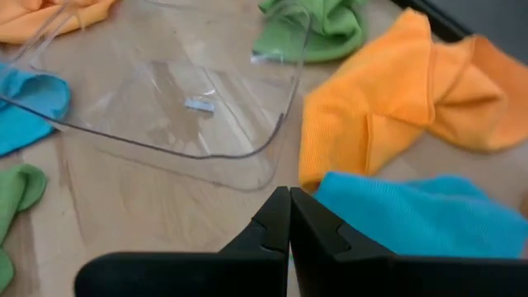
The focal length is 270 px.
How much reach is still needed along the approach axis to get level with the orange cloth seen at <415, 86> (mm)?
About 197 millimeters.

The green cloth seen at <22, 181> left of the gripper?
Yes.

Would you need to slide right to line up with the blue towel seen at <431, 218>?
Yes.

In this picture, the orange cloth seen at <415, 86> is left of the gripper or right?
Right.

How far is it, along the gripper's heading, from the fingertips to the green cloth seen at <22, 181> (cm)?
About 15.5 centimeters.

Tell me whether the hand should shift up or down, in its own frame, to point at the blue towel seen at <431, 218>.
Down.

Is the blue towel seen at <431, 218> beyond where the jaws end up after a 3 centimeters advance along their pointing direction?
Yes.

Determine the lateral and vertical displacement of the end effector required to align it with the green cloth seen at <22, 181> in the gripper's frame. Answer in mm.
268 millimeters left, 74 millimeters down.

